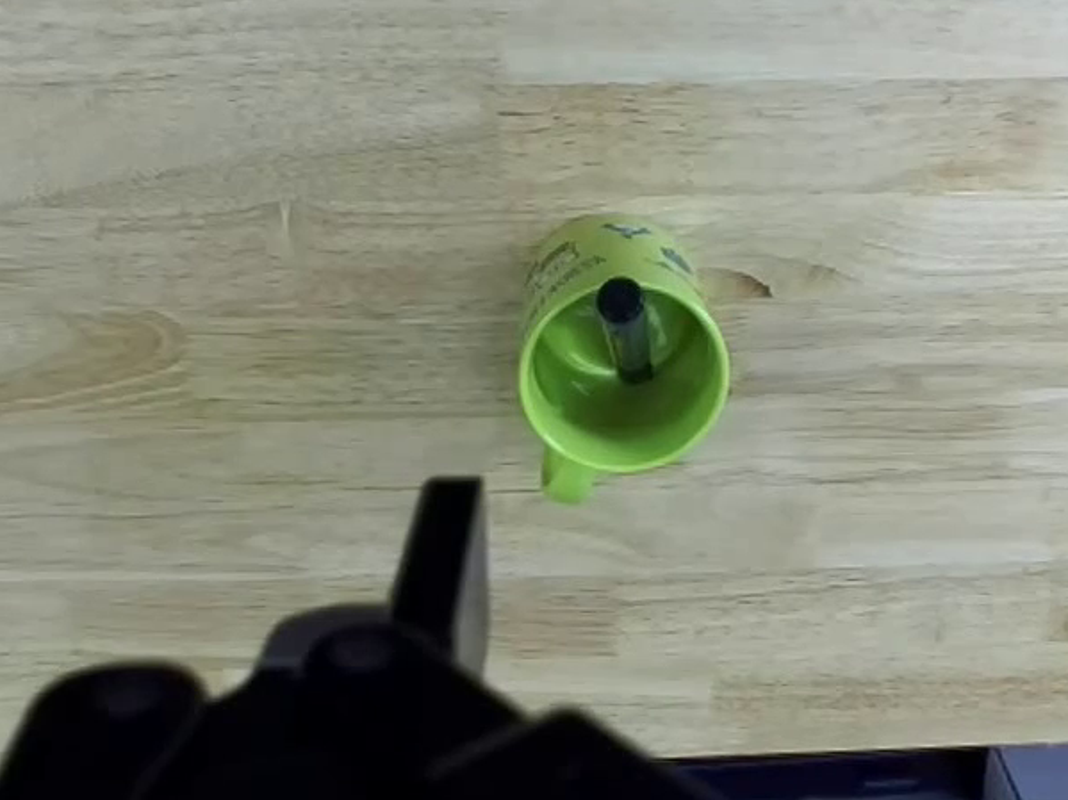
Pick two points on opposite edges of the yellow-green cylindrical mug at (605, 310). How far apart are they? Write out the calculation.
Physical size ~ 11.6 cm
Edge pixels: (581, 217), (647, 467)
Size in the image = sqrt((647 - 581)**2 + (467 - 217)**2) = 259 px
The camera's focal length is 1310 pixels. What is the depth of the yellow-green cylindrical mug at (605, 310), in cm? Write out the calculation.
Depth = focal length * physical size / size in the image = 1310 * 11.6 / 259 = 58.7 cm
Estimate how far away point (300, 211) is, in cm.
59.1
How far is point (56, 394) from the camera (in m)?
0.621
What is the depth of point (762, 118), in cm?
58.5
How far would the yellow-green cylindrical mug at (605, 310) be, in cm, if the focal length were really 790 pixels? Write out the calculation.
Depth = focal length * physical size / size in the image = 790 * 11.6 / 259 = 35.4 cm
